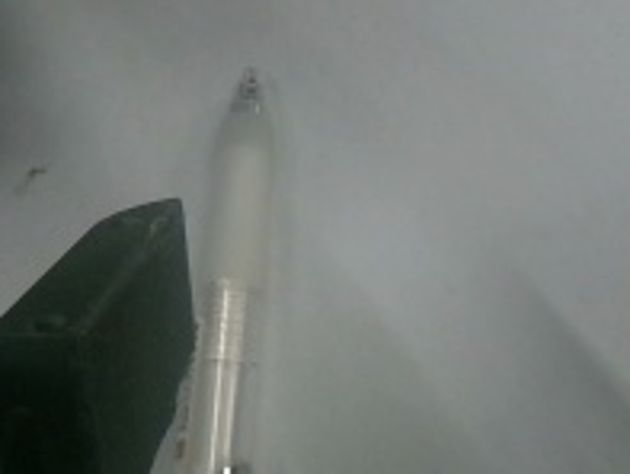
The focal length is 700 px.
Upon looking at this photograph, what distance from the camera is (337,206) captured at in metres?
0.138

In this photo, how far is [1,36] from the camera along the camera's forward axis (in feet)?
0.577

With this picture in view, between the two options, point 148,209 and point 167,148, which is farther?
point 167,148

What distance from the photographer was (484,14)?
16.5cm

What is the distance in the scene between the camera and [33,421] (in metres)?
0.069

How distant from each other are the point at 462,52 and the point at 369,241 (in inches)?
2.17

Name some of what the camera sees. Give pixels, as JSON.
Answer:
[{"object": "clear pen", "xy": [225, 347]}]

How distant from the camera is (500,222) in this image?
132 millimetres

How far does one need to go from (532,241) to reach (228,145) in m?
0.066

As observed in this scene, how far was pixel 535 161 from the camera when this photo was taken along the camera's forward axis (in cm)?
13.9

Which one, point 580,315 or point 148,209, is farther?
point 580,315

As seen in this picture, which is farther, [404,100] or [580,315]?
[404,100]

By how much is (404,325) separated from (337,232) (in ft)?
0.077

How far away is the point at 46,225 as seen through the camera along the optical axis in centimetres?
14.3

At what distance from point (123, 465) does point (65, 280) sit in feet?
0.069

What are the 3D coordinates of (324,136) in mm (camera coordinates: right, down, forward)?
(2, -21, 149)

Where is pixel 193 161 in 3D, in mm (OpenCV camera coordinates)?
(-25, -16, 148)

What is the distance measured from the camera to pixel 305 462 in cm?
11.2
